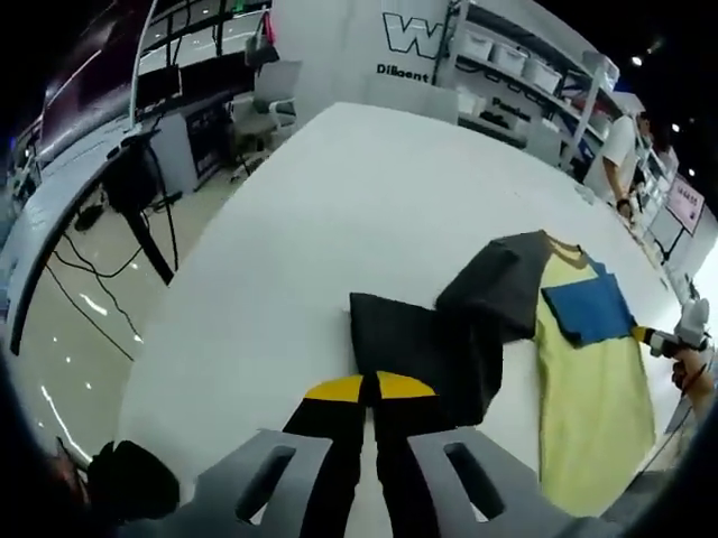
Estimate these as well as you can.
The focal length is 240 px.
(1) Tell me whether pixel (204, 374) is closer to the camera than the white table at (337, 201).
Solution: yes
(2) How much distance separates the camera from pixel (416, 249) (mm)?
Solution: 247 mm
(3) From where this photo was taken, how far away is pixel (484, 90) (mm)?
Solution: 1793 mm
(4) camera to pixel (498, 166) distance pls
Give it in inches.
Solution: 20.3 in
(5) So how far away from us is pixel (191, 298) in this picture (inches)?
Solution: 6.7 in
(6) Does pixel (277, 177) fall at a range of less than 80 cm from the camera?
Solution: yes
